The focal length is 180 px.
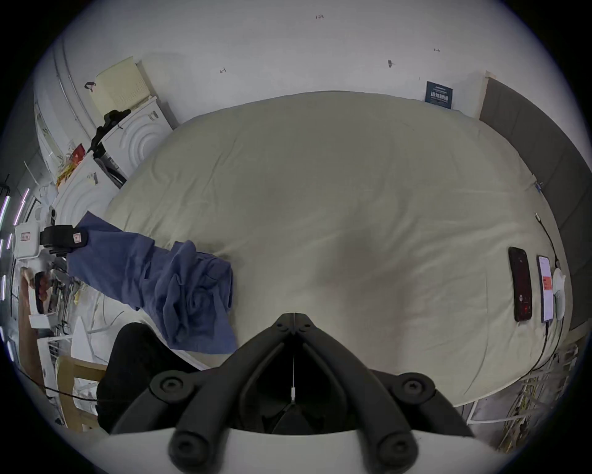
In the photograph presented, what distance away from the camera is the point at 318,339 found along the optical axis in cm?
7.0

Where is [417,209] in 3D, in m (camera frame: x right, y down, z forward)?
(0.213, -0.049, 0.257)

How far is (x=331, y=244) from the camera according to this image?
0.258 meters

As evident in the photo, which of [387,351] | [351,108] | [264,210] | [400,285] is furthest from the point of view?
[351,108]

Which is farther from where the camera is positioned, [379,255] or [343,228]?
[343,228]

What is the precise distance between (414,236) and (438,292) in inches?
3.78

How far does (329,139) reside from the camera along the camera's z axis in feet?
1.327

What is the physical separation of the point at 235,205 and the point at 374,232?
10.36 inches

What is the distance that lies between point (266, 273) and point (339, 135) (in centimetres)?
39.9

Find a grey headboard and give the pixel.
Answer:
(537, 135)

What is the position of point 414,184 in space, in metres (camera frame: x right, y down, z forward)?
(0.234, -0.105, 0.285)

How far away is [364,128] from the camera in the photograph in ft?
1.375

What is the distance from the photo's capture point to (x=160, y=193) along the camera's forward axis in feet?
1.452

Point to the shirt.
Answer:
(166, 275)

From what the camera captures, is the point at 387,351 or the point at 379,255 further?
the point at 379,255

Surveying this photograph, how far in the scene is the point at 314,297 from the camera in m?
0.224

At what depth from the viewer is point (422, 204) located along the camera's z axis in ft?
0.854

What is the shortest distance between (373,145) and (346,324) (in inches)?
15.49

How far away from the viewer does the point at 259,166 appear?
391 millimetres
